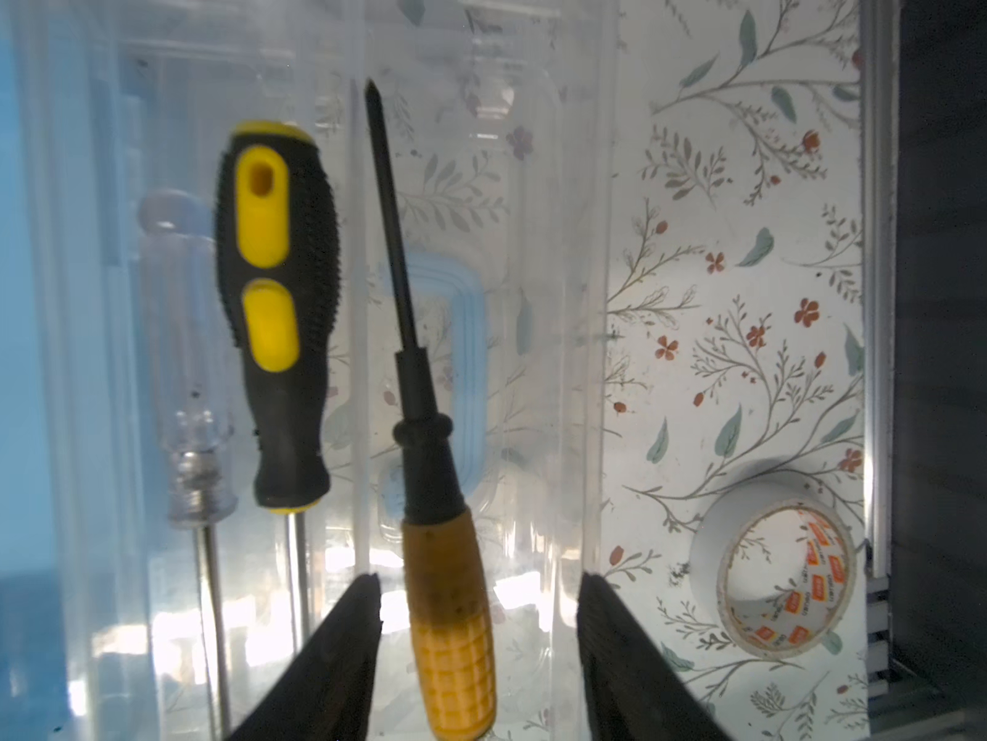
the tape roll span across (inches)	3.5
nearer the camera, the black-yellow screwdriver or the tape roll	black-yellow screwdriver
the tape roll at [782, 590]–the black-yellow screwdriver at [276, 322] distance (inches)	13.1
